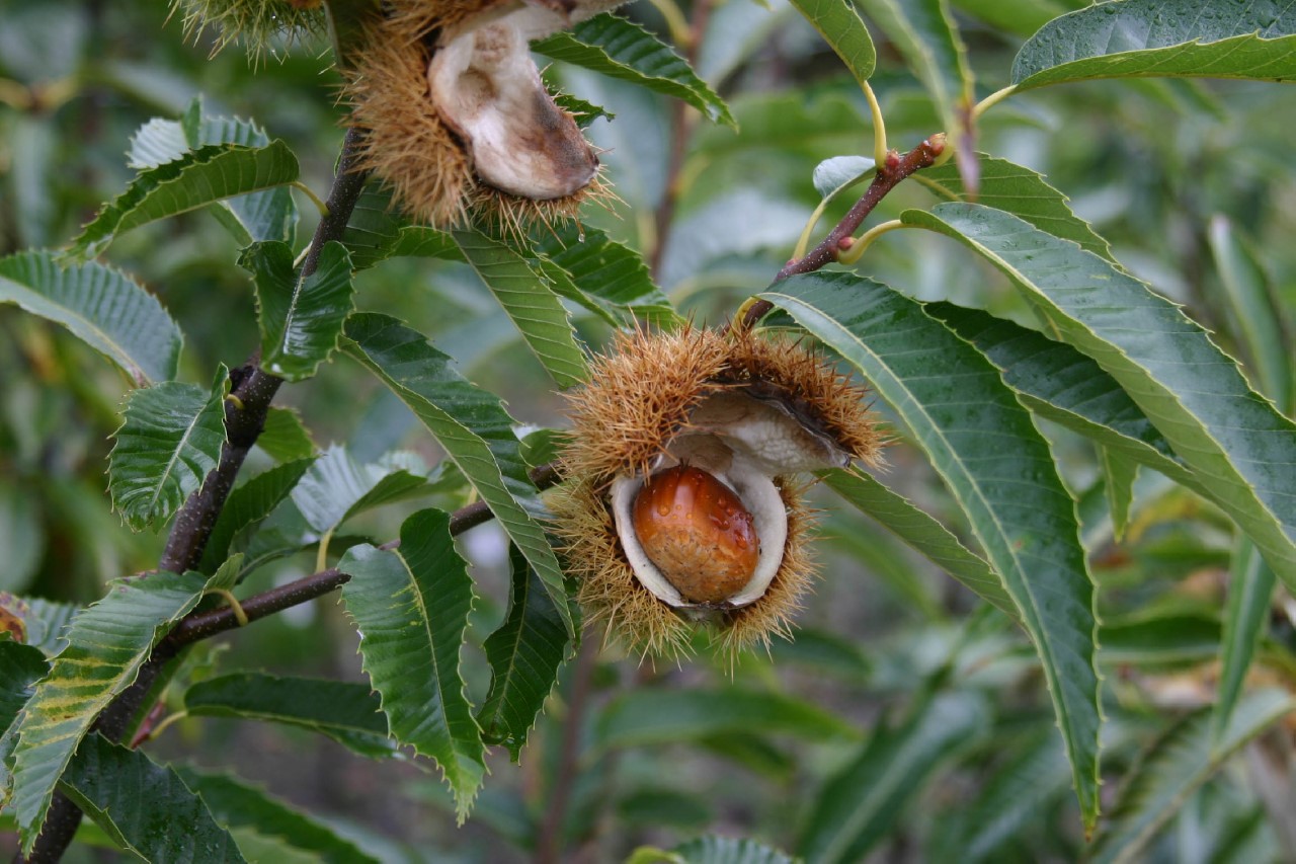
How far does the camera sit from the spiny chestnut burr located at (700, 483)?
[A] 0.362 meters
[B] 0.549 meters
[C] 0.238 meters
[A] 0.362 meters
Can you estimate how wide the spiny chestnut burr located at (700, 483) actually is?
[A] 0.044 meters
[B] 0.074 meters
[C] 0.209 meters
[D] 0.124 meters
[B] 0.074 meters
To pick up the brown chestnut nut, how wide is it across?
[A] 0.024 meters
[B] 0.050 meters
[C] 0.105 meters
[A] 0.024 meters
